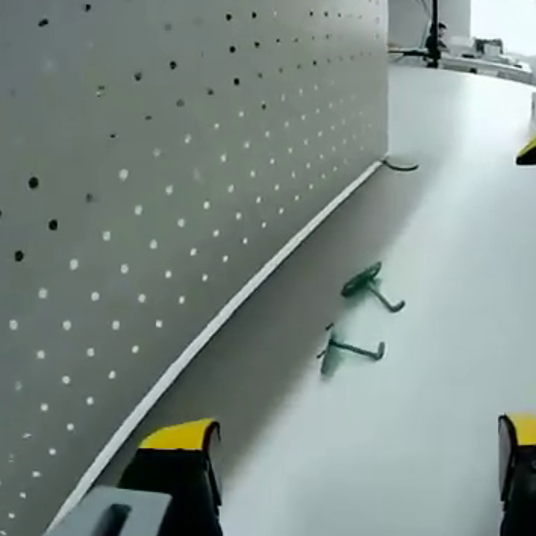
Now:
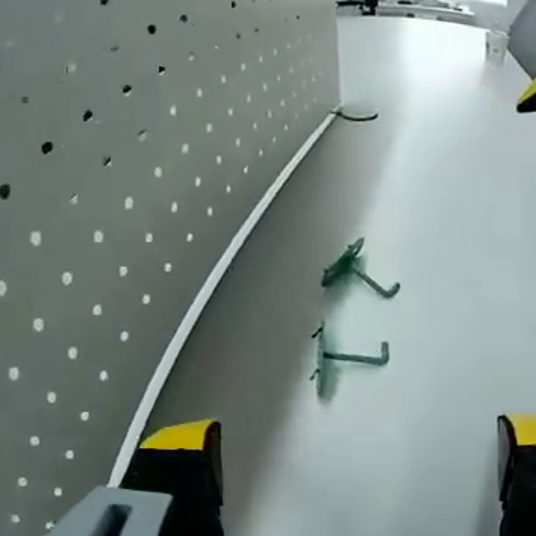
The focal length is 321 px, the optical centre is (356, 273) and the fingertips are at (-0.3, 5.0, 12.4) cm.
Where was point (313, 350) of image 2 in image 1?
[324, 340]
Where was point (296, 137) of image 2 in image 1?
[341, 178]
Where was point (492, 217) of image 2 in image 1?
[500, 257]
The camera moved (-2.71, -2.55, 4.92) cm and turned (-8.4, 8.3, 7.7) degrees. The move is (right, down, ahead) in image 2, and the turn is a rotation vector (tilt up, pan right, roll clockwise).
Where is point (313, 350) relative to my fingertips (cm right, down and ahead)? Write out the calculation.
Match in image 1: (324, 340)
Lens distortion: small
Without the rotation = (324, 340) rotated by (8.4, -8.3, -7.7) degrees = (283, 300)
Shift in y = 300 - 350 = -50 px
Pixels from centre = 300 - 273 = 27 px
Depth = (focal length × move down - pixels from centre × move ahead) / shift = (321 × (-2.55) - 27 × 4.92) / (-50) = (-818.55 - 132.84) / (-50) = -951.39 / (-50) = 19.0 cm
Right of the camera = (x - centre x) × depth / focal length = (313 - 356) × 19.0 / 321 = -2.5 cm
Down from the camera = (y - centre y) × depth / focal length = (350 - 273) × 19.0 / 321 = 4.6 cm
Offset = (right, down, depth) - fingertips = (-2.5, 4.6, 19.0) - (-0.3, 5.0, 12.4) = (-2.2, -0.4, 6.6) cm
Between the fingers? no
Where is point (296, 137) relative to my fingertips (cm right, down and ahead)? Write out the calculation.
Match in image 1: (341, 178)
Lens distortion: too large to triangulate
Depth by eye ≈ 30.4 cm
Right of the camera ≈ -6.2 cm
Down from the camera ≈ -14.0 cm
Offset = (right, down, depth) - fingertips = (-6.2, -14.0, 30.4) - (-0.3, 5.0, 12.4) = (-5.9, -19.0, 18.0) cm
Between the fingers? no
